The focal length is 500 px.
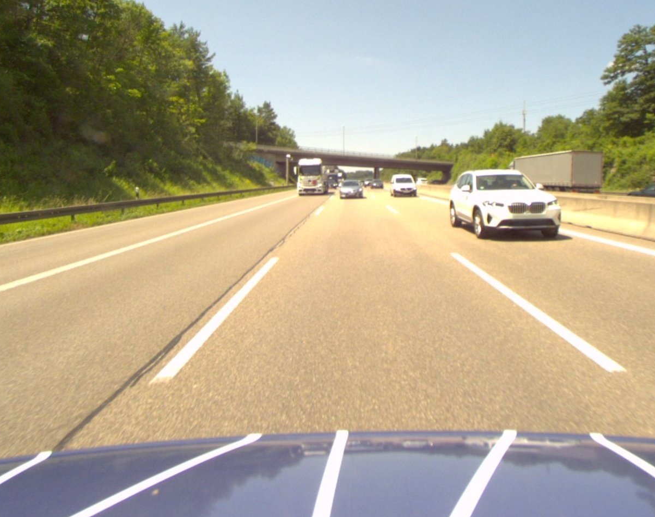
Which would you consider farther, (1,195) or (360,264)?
(1,195)

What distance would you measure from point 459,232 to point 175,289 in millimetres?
8775

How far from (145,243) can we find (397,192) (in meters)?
28.7

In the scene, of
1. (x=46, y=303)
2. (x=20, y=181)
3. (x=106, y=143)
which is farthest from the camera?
(x=106, y=143)

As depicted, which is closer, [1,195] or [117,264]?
[117,264]

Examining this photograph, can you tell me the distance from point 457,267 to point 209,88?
75588 millimetres

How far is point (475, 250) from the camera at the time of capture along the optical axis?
1086 cm

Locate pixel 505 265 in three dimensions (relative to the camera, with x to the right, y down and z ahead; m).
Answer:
(3.23, 0.09, 9.00)

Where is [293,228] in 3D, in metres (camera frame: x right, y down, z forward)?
(-1.11, -1.07, 16.59)

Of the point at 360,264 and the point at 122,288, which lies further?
the point at 360,264

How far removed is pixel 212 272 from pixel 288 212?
1499 cm

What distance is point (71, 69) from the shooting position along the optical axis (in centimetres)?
2971

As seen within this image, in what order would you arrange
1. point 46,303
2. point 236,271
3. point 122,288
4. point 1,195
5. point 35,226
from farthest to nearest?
1. point 1,195
2. point 35,226
3. point 236,271
4. point 122,288
5. point 46,303

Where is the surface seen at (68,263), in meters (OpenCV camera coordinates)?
(-5.47, 0.03, 10.77)

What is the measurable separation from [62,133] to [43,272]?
82.4 feet

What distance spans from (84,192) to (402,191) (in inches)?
925

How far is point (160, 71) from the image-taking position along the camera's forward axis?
4826 centimetres

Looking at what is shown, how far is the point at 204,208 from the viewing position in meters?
29.4

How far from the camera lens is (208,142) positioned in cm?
6211

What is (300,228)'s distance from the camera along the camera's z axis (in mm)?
16542

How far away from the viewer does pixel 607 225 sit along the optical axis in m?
12.6

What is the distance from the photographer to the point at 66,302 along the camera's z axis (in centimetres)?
727

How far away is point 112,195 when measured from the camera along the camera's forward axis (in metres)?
26.8
